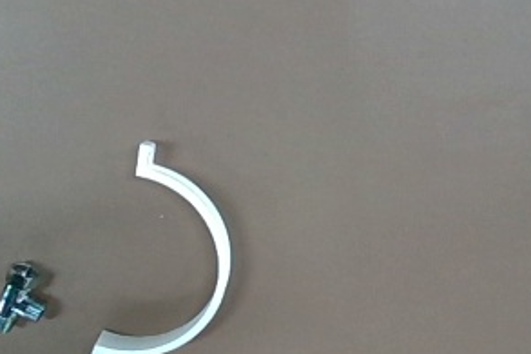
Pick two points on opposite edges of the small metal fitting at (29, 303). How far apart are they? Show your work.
Physical size ≈ 3.6 cm
Edge pixels: (3, 293), (45, 309)
Apparent size = √((45 − 3)² + (309 − 293)²) = 45 px
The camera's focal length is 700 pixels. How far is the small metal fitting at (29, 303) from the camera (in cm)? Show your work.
Distance from the camera = focal length × physical size / apparent size = 700 × 3.6 / 45 = 56.0 cm
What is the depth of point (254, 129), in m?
0.56
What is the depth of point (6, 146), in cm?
56.2
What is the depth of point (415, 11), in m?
0.54
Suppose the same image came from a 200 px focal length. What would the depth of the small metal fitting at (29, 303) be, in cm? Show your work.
Distance from the camera = focal length × physical size / apparent size = 200 × 3.6 / 45 = 16.0 cm
